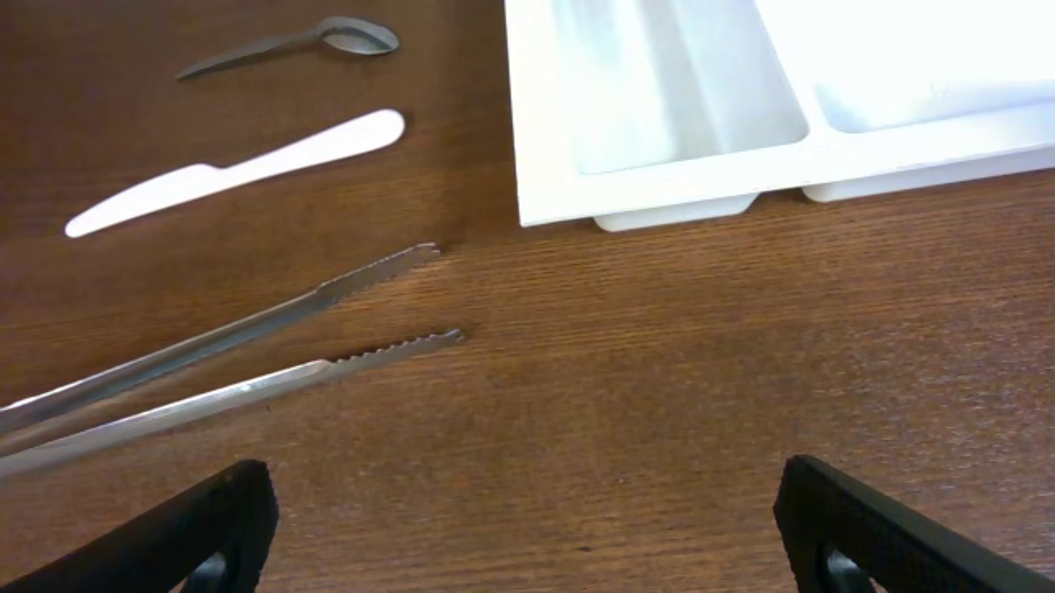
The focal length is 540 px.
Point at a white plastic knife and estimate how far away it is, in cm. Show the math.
Position in the image: (365, 134)
Endpoints: (72, 219), (404, 122)
Span in the image = sqrt((404 - 72)**2 + (219 - 122)**2) = 346 px
Real span ~ 17.4 cm
Distance = focal length * real span / span in the image = 540 * 17.4 / 346 = 27.2 cm
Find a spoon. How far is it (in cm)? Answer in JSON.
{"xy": [360, 38], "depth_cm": 28.8}
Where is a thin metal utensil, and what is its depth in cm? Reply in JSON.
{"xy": [317, 371], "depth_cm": 20.3}
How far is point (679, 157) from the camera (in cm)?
22.2
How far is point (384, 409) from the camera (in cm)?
19.3
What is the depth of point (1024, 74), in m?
0.213
